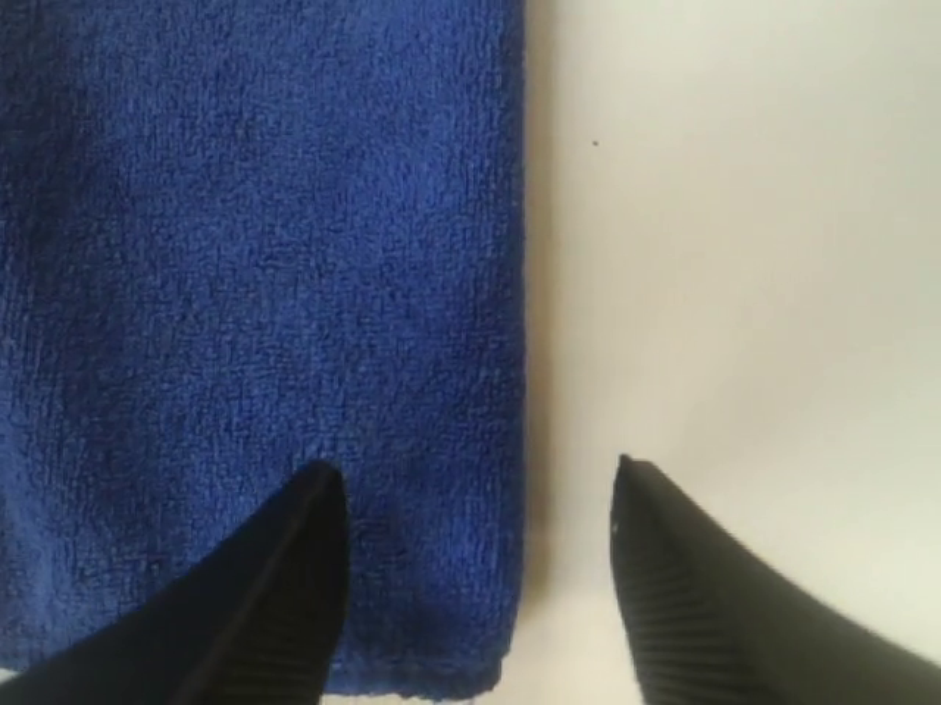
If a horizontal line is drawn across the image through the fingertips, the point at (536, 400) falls above it.
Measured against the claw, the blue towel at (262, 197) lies left.
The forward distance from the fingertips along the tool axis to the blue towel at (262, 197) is 3.1 cm.
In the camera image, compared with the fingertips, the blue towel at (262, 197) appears higher.
